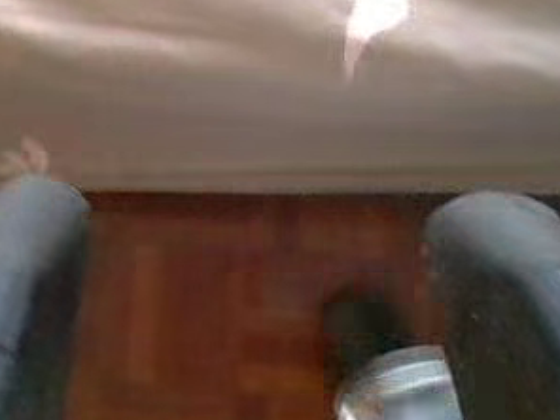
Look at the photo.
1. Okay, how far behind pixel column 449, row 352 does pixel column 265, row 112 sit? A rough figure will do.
It's 8 inches farther away.
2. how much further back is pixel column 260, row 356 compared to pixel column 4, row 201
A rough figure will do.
Pixel column 260, row 356 is 25 inches farther back.
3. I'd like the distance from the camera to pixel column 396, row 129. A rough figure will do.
The depth is 12 inches.
